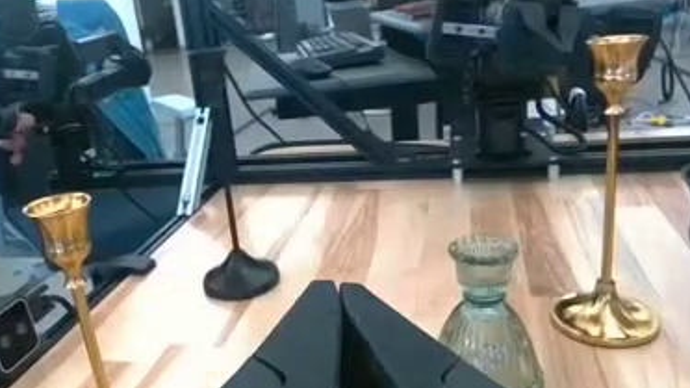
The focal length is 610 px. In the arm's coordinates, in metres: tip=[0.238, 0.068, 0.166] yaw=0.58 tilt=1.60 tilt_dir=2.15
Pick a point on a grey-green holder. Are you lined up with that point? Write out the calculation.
Grey-green holder: at (488, 322)
Where the gripper would land if it went straight down: below the image
Error right in the image ≈ 0.094 m
Error up in the image ≈ 0.217 m
Image right, in the arm's axes = (cos(yaw), sin(yaw)) = (cos(0.58), sin(0.58)) = (0.836, 0.548)
Image up, in the arm's axes = (-sin(yaw), cos(yaw)) = (-0.548, 0.836)
Move = error right × image right + error up × image up = 0.094 × (0.836, 0.548) + 0.217 × (-0.548, 0.836) = (-0.040, 0.233) m
Goal = tip + move = (0.238, 0.068) + (-0.040, 0.233) = (0.198, 0.301) m
Distance to move = √((-0.040)² + 0.233²) = 0.236 m
Lined up (within 0.02 m)? 0.236 ≥ 0.02, so no
